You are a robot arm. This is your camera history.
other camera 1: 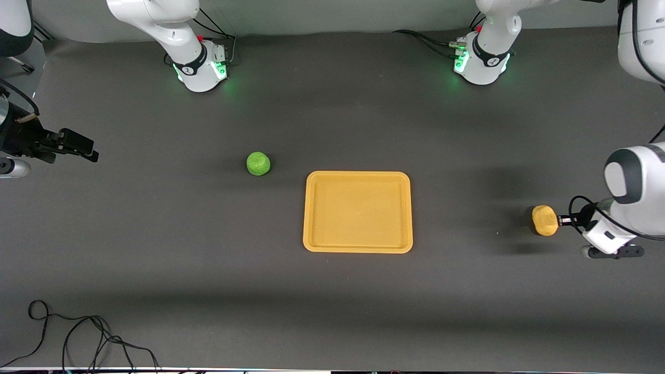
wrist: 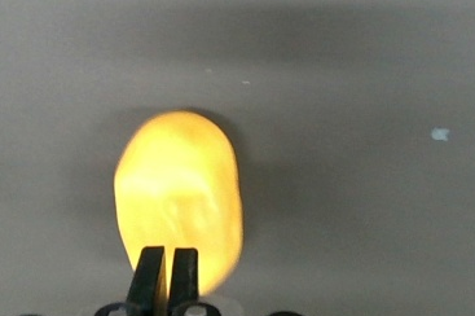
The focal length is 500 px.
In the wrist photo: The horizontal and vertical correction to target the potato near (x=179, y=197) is 0.1 cm right and 2.2 cm up.
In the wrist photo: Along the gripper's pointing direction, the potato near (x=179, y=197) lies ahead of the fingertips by 4.4 cm.
